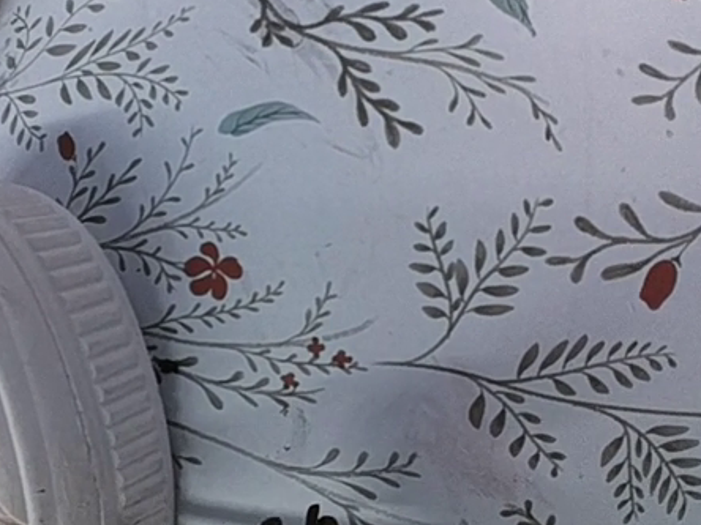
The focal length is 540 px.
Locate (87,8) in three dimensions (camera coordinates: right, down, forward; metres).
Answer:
(-0.081, -0.081, 0.143)

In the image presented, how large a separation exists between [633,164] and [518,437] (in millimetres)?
64

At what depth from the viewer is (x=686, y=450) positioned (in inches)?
3.88

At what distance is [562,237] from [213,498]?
0.332 ft

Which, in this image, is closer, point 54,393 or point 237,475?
point 54,393

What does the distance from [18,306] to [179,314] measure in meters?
0.043

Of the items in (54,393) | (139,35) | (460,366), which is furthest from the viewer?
(139,35)

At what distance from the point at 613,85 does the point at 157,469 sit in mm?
136

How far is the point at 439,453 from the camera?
0.363 feet

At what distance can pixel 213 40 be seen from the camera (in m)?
0.131

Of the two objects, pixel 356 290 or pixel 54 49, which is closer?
pixel 356 290

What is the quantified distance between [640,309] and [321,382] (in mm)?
72

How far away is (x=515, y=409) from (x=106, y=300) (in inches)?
3.59

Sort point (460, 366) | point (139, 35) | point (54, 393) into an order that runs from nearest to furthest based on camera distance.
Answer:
point (54, 393) → point (460, 366) → point (139, 35)

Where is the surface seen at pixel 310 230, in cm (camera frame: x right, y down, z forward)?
(-0.9, -0.7, 12.1)

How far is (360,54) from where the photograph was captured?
0.122m

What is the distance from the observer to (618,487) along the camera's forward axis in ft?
0.333

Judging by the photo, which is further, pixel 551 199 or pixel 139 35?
pixel 139 35

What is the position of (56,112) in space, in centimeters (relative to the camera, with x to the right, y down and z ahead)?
(-8.8, -4.6, 14.1)

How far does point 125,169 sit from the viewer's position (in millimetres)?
133

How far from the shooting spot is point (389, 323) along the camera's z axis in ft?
0.379

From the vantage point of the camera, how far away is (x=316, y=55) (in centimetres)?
12.4

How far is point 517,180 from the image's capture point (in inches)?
4.40
